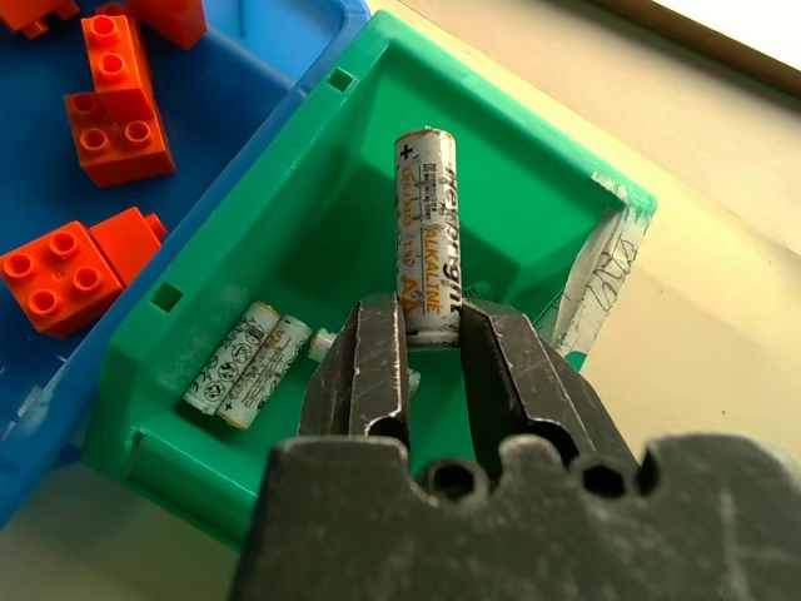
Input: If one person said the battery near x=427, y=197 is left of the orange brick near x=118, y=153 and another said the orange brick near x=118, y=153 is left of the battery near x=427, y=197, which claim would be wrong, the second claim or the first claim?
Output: the first claim
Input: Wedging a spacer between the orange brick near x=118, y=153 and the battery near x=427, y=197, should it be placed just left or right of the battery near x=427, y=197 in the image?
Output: left
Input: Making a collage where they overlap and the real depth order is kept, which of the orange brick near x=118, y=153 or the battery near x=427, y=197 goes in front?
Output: the battery
